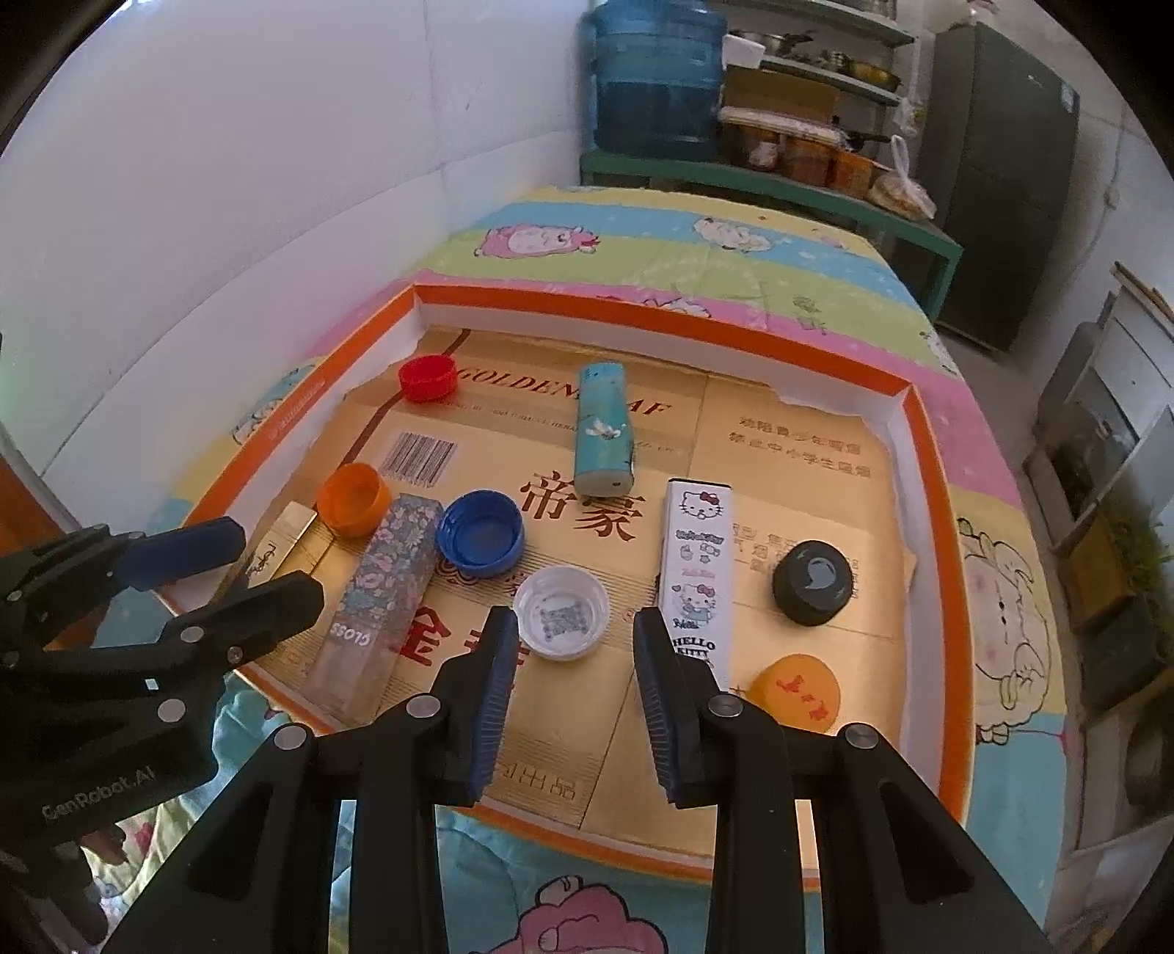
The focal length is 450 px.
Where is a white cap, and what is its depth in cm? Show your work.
Pixel: (560, 604)
Edges: (552, 566), (574, 658)
Size in pixels = √((574 − 552)² + (658 − 566)²) = 95 px
Actual size ≈ 3.1 cm
Distance from the camera = focal length × actual size / size in pixels = 450 × 3.1 / 95 = 14.7 cm
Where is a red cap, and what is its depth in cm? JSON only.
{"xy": [430, 376], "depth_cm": 22.0}
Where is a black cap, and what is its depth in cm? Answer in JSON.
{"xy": [813, 577], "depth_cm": 14.1}
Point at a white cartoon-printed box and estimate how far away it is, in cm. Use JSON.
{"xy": [695, 601], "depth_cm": 13.8}
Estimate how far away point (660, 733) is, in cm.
7.9
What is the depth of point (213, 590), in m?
0.15
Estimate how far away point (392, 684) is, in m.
0.14
